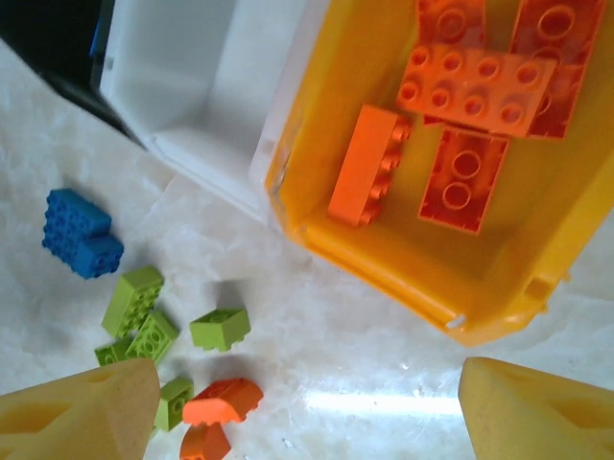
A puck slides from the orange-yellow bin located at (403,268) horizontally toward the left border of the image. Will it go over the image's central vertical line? yes
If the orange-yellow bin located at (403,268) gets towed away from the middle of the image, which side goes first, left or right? right
